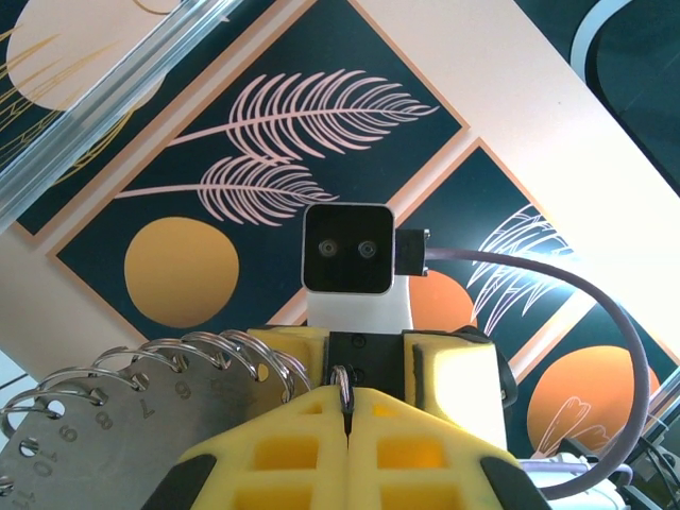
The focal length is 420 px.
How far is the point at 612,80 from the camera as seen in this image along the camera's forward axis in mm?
2116

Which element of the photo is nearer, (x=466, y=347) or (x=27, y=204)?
(x=466, y=347)

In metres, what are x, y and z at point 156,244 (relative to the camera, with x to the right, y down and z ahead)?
(-0.287, -0.020, 0.663)

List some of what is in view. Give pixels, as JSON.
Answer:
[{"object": "keyring", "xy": [342, 389]}]

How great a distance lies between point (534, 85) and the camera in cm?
70.5

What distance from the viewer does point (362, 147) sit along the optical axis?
0.685 metres

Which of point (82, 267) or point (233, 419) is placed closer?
point (233, 419)

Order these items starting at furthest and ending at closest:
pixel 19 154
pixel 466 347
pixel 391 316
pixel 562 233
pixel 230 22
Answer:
pixel 562 233 > pixel 230 22 > pixel 19 154 > pixel 391 316 > pixel 466 347

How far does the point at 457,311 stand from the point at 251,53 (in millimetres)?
539

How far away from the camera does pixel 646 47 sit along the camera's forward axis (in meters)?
2.121

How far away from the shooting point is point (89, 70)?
571 millimetres

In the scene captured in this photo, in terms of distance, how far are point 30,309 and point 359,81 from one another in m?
0.630

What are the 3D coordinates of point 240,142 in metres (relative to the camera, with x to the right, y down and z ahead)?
(-0.154, -0.182, 0.666)

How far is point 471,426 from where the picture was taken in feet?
0.356

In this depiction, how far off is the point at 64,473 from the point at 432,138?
0.671 meters

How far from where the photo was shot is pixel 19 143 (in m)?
0.580

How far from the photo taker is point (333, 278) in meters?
0.190

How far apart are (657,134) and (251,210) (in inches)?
94.27
